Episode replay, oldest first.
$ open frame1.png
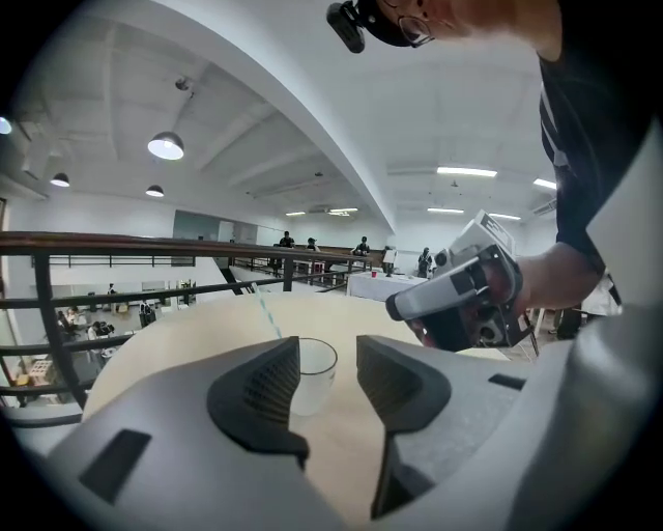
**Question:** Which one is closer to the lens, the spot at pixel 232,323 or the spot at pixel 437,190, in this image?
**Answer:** The spot at pixel 232,323

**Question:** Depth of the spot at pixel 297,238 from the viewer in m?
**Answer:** Approx. 7.36 metres

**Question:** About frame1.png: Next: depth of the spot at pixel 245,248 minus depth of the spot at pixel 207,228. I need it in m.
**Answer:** Approx. -4.59 metres

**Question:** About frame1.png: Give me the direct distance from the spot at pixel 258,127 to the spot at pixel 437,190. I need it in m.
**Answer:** Approx. 5.53 metres

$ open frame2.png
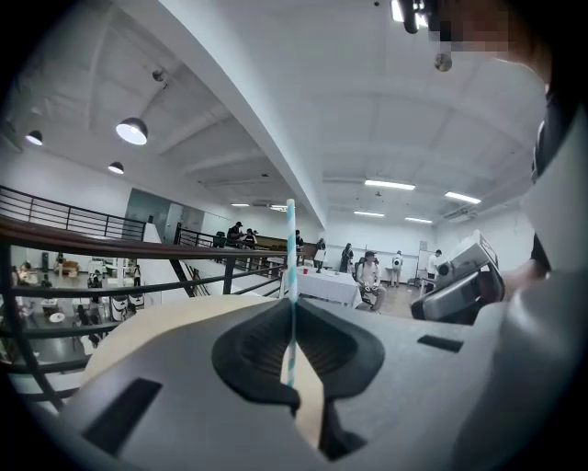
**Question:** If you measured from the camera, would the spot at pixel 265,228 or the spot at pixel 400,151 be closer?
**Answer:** The spot at pixel 400,151

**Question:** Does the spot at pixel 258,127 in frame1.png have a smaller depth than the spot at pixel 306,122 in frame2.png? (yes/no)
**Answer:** No

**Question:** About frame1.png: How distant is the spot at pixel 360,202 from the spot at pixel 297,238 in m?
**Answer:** Approx. 3.31 metres

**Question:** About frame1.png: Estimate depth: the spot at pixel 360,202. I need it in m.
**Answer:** Approx. 6.16 metres

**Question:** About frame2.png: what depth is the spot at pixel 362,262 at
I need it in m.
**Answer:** Approx. 2.85 metres

